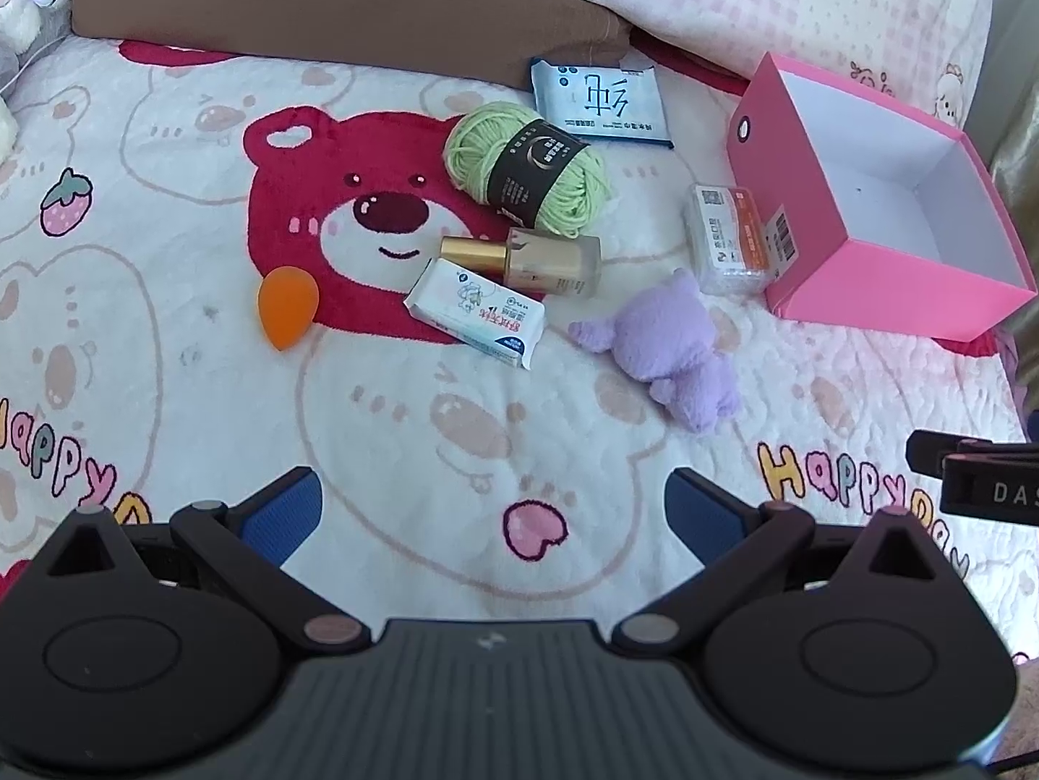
Which is nearer the left edge of the frame, the purple plush toy or the small white wipes packet @ (x=452, y=299)?
Answer: the small white wipes packet
Of the green yarn and the purple plush toy, how many sit further right in the photo than the purple plush toy: none or one?
Answer: none
If y grows downward from the top of the photo, does the green yarn have a smaller y than the small white wipes packet @ (x=452, y=299)?
Answer: yes
